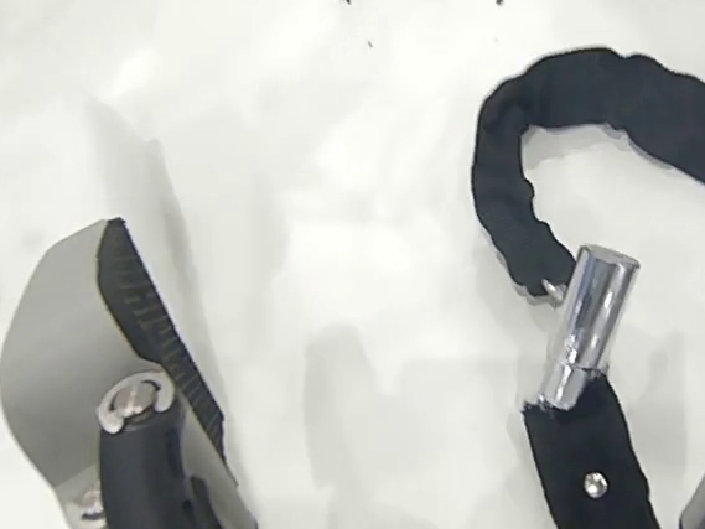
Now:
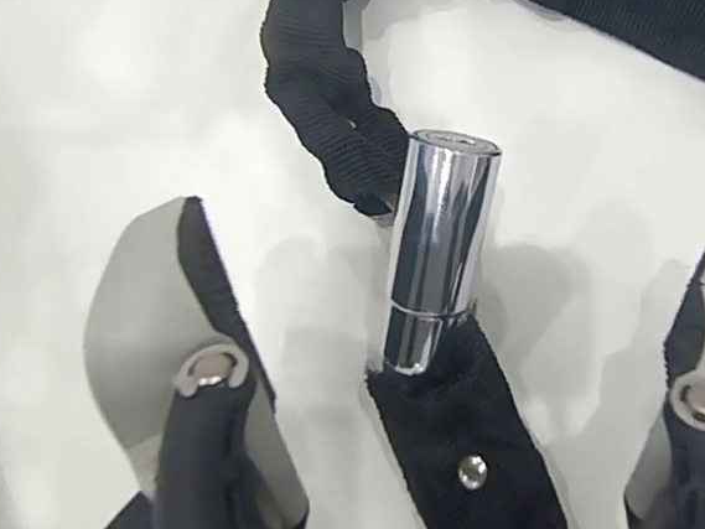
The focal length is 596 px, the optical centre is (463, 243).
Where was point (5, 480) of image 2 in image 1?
[242, 458]
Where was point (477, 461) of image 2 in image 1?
[599, 477]
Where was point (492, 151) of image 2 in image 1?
[634, 264]
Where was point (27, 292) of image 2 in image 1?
[269, 323]
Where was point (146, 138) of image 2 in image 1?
[363, 222]
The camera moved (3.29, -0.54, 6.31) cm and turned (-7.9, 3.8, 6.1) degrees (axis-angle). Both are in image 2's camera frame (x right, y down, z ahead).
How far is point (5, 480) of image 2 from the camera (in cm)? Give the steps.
In image 1: (242, 458)
Lens distortion: too large to triangulate
Depth ≈ 14.5 cm
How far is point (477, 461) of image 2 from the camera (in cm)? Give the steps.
In image 1: (599, 477)
Lens distortion: small
Corrected for the turn = (599, 477) rotated by (7.9, -3.8, -6.1) degrees = (572, 372)
Parallax in x = 572 − 477 = 95 px
Pixels from centre = 572 − 463 = 109 px
Depth = (focal length × move right − pixels from centre × move ahead) / parallax = (596 × 3.29 − 109 × 6.31) / 95 = (1960.84 − 687.79) / 95 = 1273.05 / 95 = 13.4 cm
